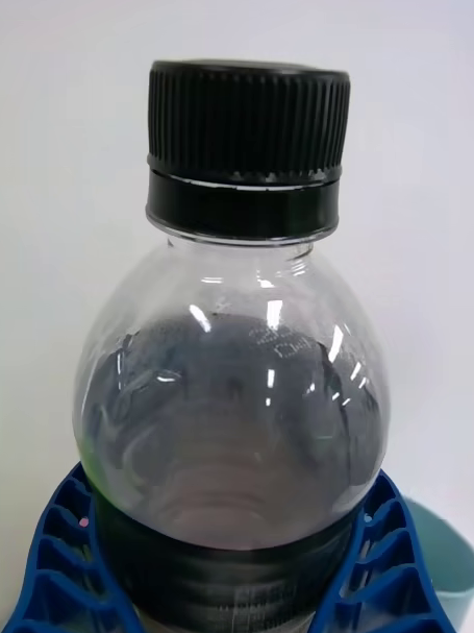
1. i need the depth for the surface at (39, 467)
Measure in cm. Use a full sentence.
The surface at (39, 467) has a depth from the camera of 40 centimeters.
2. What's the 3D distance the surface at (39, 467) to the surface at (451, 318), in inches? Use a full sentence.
A straight line from the surface at (39, 467) to the surface at (451, 318) would be 20 inches long.
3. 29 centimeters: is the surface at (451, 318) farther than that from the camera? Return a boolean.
true
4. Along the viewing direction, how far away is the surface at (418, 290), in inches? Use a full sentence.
The camera sees the surface at (418, 290) at a depth of 19 inches.
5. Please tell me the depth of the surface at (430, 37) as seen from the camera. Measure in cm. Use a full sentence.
The surface at (430, 37) has a depth from the camera of 42 centimeters.
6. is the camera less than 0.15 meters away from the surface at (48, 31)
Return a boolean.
false
